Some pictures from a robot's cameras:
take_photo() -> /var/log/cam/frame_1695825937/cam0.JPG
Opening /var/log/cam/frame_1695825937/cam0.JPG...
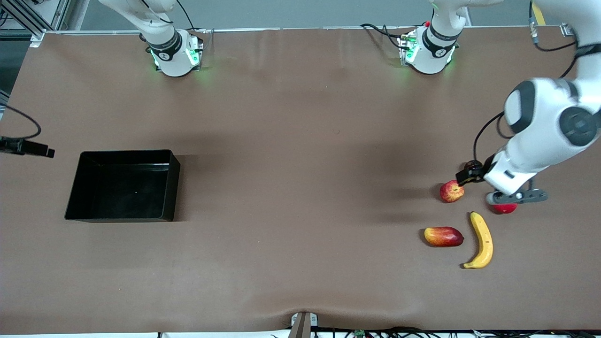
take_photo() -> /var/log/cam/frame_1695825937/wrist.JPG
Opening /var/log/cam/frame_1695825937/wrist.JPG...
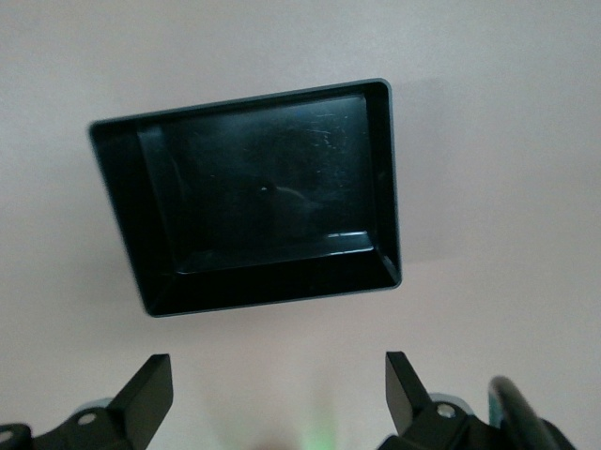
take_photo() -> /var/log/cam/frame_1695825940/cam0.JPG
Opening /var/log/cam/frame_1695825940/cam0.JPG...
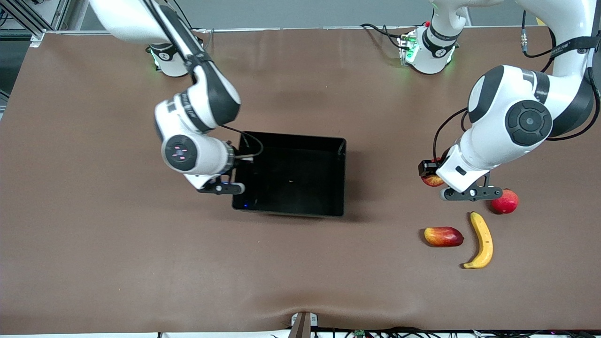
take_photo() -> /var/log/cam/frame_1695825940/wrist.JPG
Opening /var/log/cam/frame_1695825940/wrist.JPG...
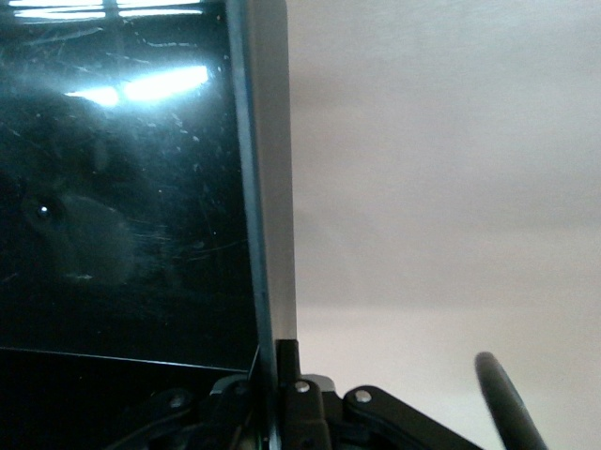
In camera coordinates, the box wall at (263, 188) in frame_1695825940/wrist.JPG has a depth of 107 mm.
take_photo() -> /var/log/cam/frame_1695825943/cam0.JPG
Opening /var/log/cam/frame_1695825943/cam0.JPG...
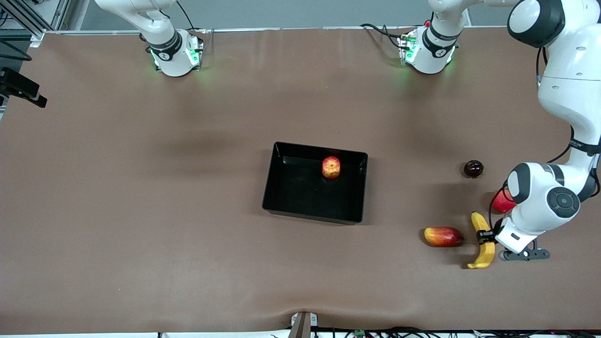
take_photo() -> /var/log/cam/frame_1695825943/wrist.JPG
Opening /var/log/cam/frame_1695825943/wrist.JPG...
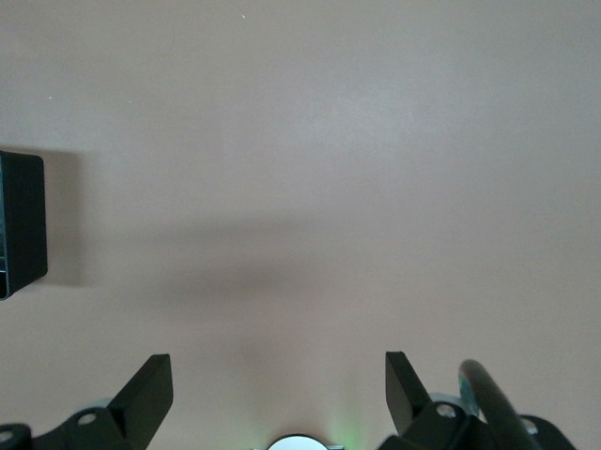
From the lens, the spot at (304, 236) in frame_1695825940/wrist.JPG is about 320 mm away.
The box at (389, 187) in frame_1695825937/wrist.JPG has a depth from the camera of 425 mm.
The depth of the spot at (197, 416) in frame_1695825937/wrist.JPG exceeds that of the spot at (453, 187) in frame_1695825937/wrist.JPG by 143 mm.
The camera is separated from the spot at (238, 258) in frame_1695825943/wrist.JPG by 664 mm.
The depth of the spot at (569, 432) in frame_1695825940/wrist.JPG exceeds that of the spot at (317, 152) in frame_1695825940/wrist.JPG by 116 mm.
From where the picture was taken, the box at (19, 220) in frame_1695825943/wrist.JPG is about 577 mm away.
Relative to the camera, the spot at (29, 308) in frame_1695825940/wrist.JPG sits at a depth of 248 mm.
